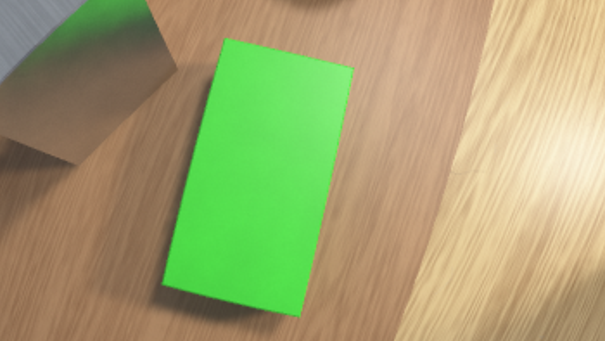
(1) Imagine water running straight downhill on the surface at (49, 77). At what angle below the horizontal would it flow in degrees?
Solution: 90
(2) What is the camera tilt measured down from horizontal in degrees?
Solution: 82
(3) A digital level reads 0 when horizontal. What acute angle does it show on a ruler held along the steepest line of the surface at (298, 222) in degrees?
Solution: 0
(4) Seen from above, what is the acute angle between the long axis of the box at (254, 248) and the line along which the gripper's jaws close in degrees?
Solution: 78
